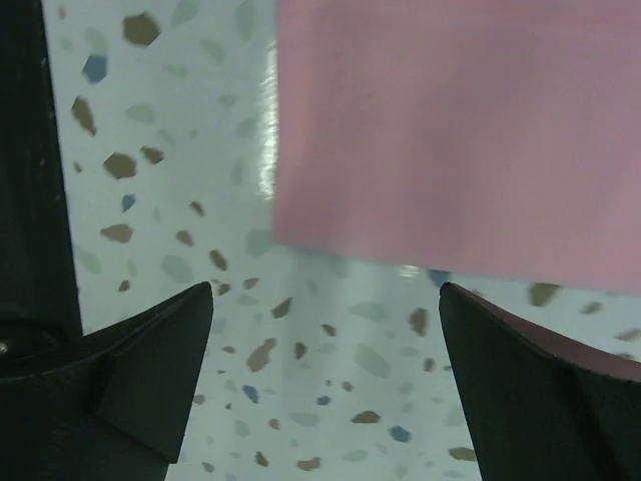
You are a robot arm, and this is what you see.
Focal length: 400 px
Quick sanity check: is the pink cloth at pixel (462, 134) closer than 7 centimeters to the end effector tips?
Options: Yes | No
No
